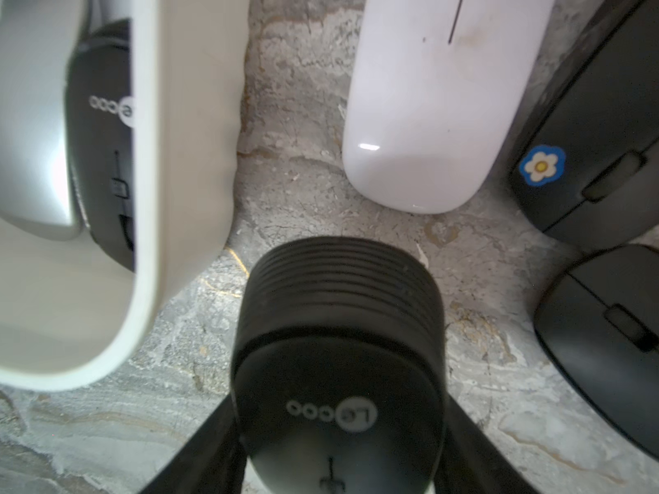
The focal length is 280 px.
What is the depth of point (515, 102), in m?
0.09
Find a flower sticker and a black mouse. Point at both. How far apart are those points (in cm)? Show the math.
Flower sticker: at (543, 161), depth ≈ 9.6 cm
Black mouse: at (98, 100), depth ≈ 9.8 cm
Gap in the image plane ≈ 15.8 cm
Depth gap = 9.8 - 9.6 = 0.2 cm
Distance = √(gap in the image plane² + depth gap²) = √(15.8² + 0.2²) = 15.8 cm
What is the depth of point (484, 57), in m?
0.09
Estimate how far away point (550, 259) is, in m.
0.12
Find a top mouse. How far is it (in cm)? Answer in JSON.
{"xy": [642, 131], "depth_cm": 8.4}
